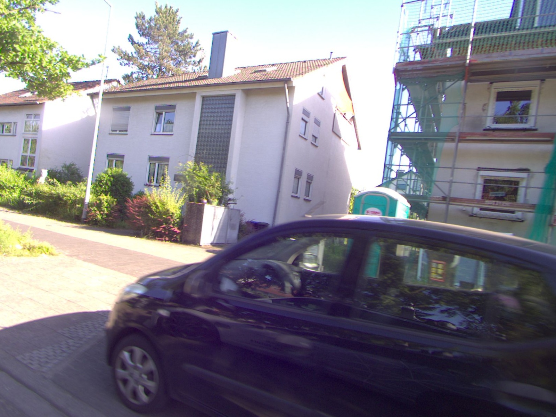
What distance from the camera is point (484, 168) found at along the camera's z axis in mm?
11696

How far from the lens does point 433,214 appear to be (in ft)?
40.3

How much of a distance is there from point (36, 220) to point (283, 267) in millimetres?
13139

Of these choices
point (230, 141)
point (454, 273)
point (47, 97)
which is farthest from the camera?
point (230, 141)

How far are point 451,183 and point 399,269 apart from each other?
10553 millimetres

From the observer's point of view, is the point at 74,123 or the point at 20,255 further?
the point at 74,123

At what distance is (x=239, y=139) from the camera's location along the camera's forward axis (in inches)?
639

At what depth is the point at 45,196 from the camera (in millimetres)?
14692

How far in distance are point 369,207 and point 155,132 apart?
568 inches

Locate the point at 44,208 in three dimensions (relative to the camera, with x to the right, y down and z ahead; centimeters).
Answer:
(-1056, -2, 1491)

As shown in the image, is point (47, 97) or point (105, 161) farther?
point (105, 161)

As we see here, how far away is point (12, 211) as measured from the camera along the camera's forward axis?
574 inches

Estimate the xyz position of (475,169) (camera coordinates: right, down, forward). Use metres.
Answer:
(6.55, -1.26, 11.83)

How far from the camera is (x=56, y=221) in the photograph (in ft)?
43.0

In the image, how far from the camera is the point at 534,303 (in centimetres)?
201

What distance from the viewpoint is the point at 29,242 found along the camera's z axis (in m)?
7.26

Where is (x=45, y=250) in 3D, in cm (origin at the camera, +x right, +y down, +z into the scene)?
(-488, 85, 690)

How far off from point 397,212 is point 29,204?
53.2 feet

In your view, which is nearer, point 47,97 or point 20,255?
point 20,255

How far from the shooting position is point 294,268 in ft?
11.0

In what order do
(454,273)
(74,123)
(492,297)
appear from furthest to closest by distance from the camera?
(74,123) → (492,297) → (454,273)

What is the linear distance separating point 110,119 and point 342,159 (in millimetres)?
14730

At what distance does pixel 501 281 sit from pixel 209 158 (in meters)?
13.1
